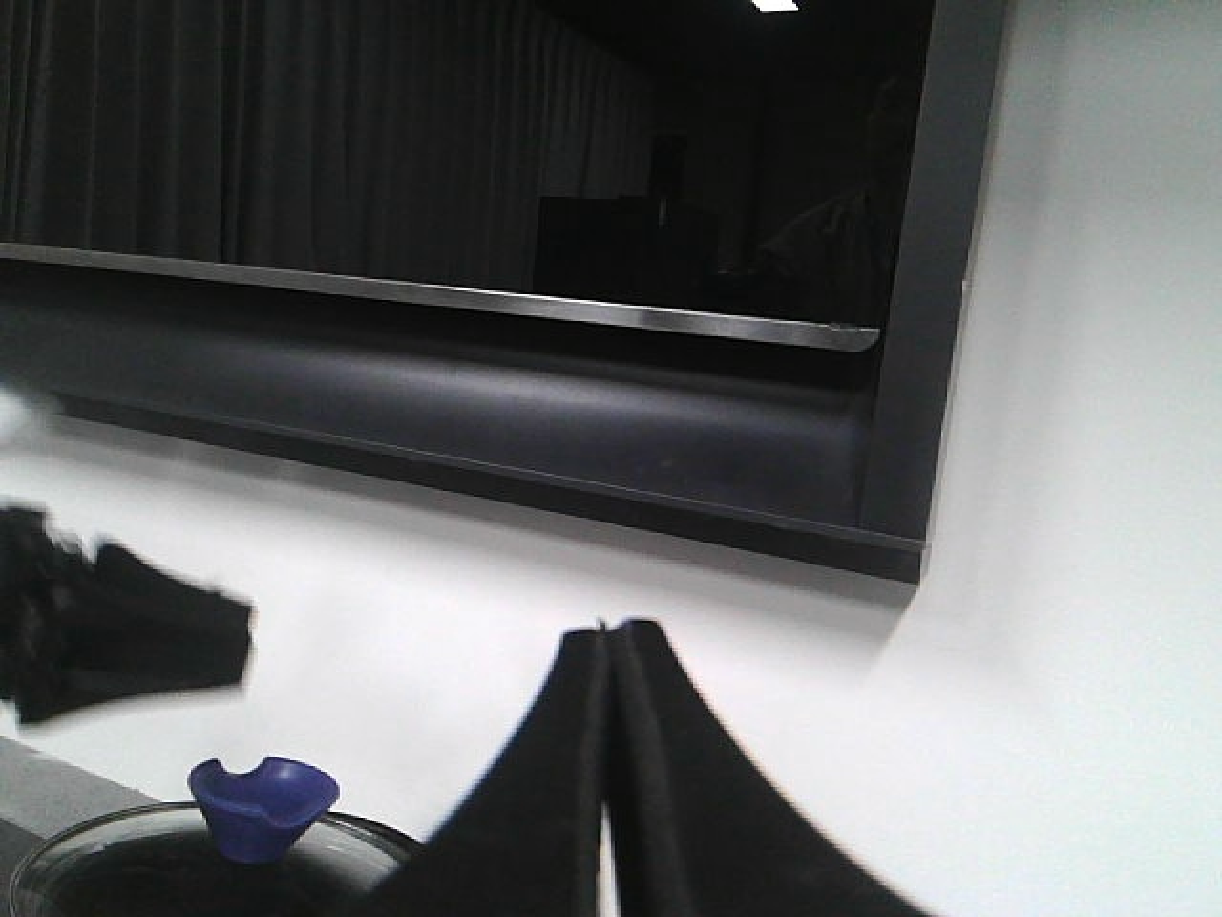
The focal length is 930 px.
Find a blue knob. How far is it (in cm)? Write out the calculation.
Pixel: (260, 810)
Edges: (262, 761), (266, 862)
Span in pixels = √((266 - 262)² + (862 - 761)²) = 101 px
Real span ≈ 4.6 cm
Distance = focal length × real span / span in pixels = 930 × 4.6 / 101 = 42.4 cm
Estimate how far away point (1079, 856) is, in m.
0.513
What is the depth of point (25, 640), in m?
0.320
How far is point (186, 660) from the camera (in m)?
0.355
